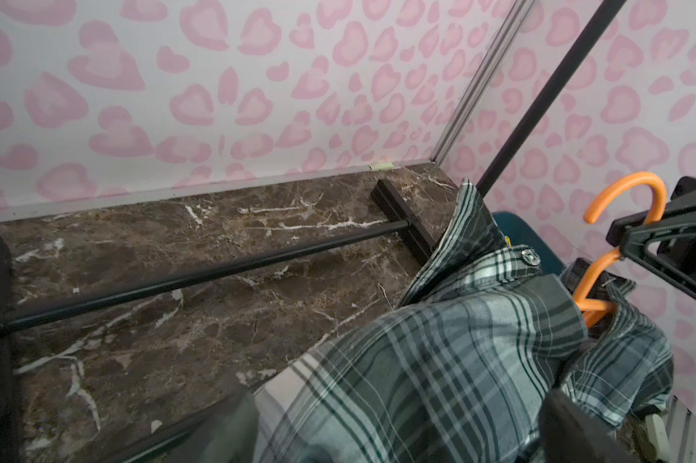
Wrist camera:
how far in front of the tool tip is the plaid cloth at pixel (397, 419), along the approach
roughly 53 millimetres
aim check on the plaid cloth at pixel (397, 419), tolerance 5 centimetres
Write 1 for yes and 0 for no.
0
